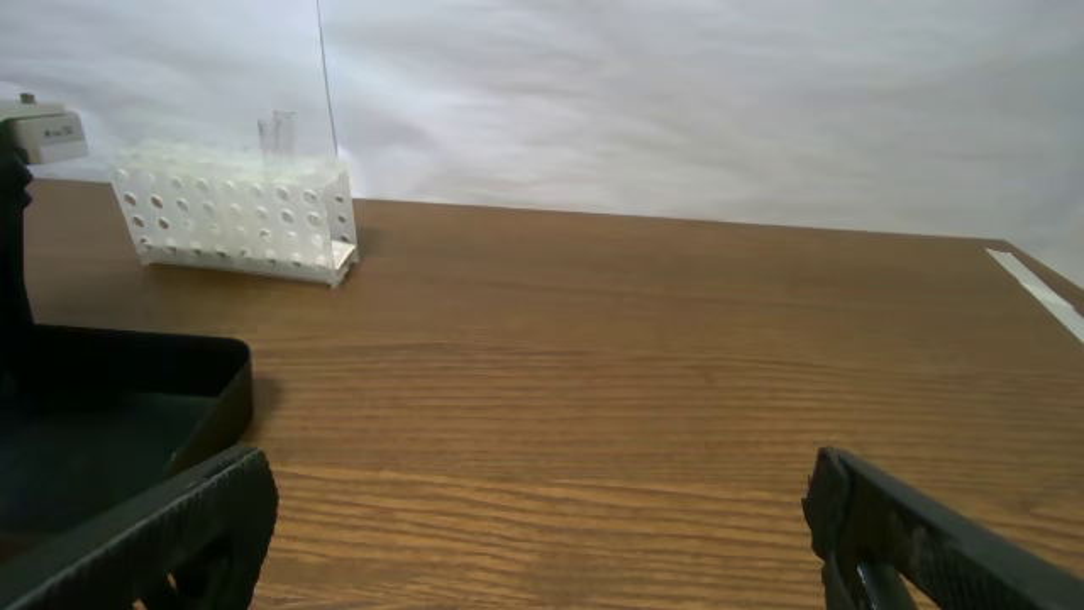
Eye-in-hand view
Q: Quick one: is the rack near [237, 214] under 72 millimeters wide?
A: no
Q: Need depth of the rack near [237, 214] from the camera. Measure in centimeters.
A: approx. 44.1 centimeters
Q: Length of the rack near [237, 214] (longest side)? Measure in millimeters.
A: approx. 186 millimeters
